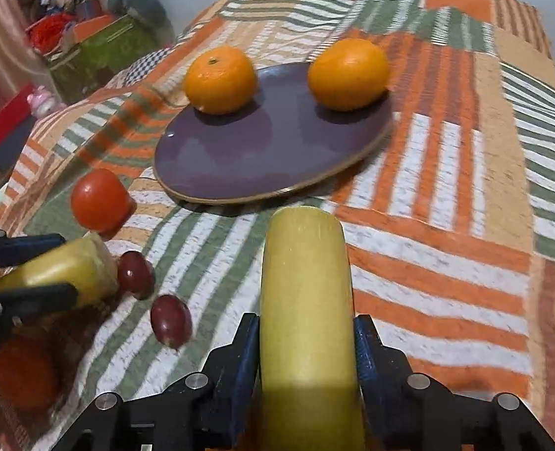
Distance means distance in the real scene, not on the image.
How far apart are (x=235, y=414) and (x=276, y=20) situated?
0.464 m

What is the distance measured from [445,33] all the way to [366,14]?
0.382 ft

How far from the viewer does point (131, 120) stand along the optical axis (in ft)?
1.005

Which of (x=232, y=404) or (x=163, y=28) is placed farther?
(x=163, y=28)

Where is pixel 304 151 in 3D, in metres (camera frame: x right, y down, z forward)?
(0.018, -0.051, 0.208)

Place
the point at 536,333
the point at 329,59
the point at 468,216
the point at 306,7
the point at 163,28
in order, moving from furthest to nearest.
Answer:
the point at 163,28 → the point at 306,7 → the point at 329,59 → the point at 468,216 → the point at 536,333

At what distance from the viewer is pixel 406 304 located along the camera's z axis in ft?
0.418

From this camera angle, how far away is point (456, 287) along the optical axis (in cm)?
12.7

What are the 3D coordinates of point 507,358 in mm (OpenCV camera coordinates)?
(99, 56, 95)

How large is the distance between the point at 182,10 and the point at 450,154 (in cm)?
160.2

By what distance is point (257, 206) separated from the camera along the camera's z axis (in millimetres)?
184

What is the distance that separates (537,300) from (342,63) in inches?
7.68

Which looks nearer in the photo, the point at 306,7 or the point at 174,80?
the point at 174,80

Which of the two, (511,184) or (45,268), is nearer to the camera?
(45,268)

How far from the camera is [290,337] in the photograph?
0.315ft

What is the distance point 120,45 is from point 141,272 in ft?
5.060

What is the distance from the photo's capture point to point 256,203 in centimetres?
18.6

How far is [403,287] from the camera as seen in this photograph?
0.437 feet

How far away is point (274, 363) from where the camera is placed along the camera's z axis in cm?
9.4

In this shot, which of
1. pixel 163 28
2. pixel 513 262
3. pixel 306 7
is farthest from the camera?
pixel 163 28

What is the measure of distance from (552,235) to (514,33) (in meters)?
0.399

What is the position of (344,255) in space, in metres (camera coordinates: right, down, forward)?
(0.028, 0.012, 0.123)

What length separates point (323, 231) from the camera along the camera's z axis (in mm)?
123
